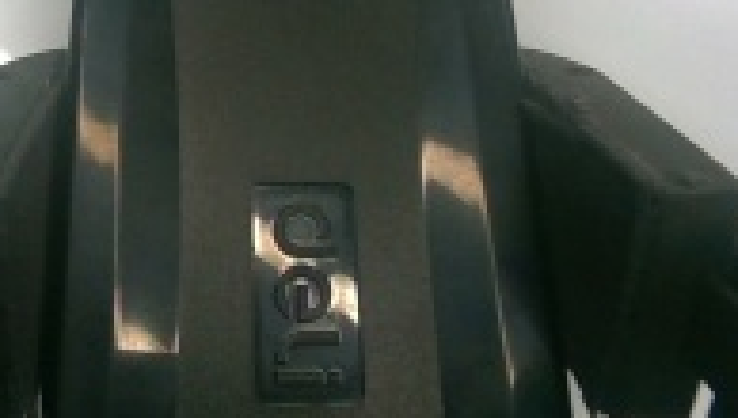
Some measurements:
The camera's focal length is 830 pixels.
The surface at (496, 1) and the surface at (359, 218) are 2.7cm apart.
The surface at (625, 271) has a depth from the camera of 7.5cm.
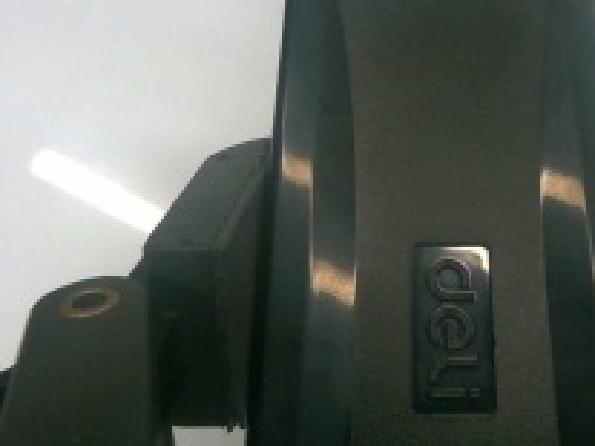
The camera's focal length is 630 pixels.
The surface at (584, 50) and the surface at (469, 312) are 3.9cm apart.
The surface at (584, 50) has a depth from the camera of 7.9cm.
